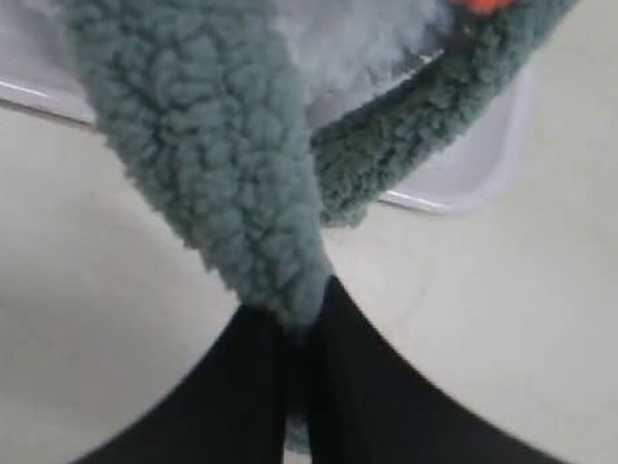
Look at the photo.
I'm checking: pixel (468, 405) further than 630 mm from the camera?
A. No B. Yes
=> A
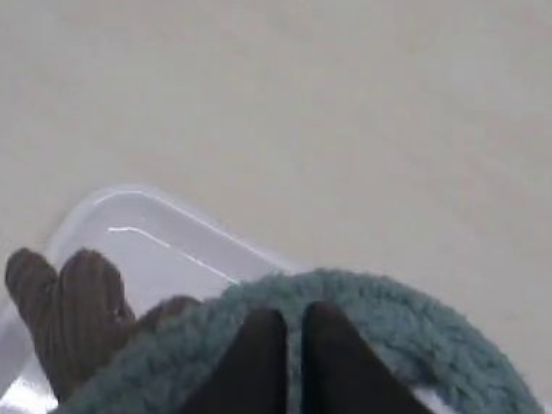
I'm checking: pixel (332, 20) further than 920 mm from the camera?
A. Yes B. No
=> B
